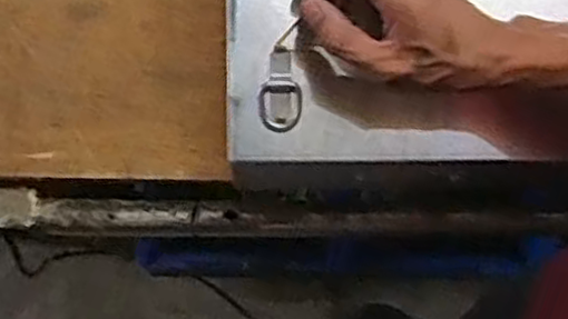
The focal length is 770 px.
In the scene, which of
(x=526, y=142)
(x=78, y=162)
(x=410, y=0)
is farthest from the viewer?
(x=78, y=162)

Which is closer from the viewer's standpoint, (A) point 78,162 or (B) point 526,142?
(B) point 526,142

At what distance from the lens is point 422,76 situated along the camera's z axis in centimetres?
48.6

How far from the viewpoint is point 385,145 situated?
55.3cm

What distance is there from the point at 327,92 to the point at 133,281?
3.133 feet

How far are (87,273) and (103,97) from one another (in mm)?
808

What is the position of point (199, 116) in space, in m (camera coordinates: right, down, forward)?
(-0.073, -0.038, 0.663)

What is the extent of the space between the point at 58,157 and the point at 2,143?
1.94 inches

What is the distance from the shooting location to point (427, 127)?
0.554 metres

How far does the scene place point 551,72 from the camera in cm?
47.3

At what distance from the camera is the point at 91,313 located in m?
1.392

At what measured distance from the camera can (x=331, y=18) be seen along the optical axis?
1.568 feet

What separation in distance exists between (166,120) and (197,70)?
0.052 m

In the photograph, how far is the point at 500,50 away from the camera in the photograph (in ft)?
1.567

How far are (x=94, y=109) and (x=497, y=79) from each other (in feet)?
1.146

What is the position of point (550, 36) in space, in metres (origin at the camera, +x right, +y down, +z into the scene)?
(0.167, -0.078, 0.475)

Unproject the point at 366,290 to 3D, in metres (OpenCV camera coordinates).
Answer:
(0.145, 0.228, 1.368)

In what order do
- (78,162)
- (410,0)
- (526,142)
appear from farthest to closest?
(78,162), (526,142), (410,0)

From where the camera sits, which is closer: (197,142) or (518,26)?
(518,26)

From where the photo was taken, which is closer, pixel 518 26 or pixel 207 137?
pixel 518 26

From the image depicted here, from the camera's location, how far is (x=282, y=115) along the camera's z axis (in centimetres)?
54.2

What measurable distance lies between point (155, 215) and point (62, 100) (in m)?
0.128

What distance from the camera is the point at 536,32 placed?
48.2 centimetres
